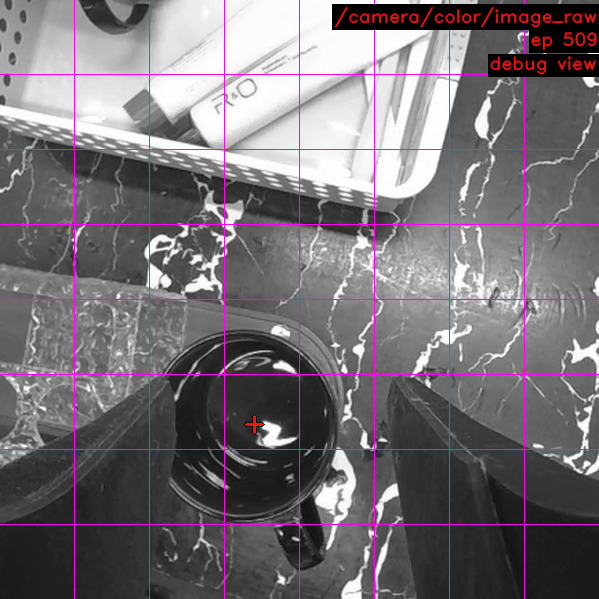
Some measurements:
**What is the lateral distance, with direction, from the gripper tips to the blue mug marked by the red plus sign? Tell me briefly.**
Something like 1.1cm left.

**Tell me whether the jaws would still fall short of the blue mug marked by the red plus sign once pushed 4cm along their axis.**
Yes

